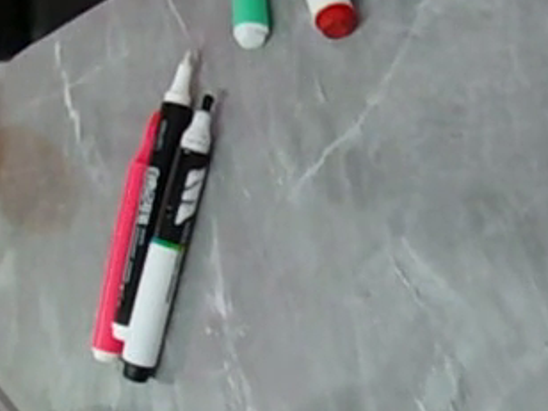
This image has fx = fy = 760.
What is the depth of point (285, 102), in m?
0.310
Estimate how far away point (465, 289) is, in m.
0.242
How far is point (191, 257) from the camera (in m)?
0.332
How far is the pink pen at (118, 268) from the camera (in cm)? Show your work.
Physical size ~ 10.3 cm
Edge pixels: (104, 362), (137, 151)
Apparent size = sqrt((137 - 104)**2 + (362 - 151)**2) = 214 px
Distance = focal length * physical size / apparent size = 760 * 10.3 / 214 = 36.6 cm
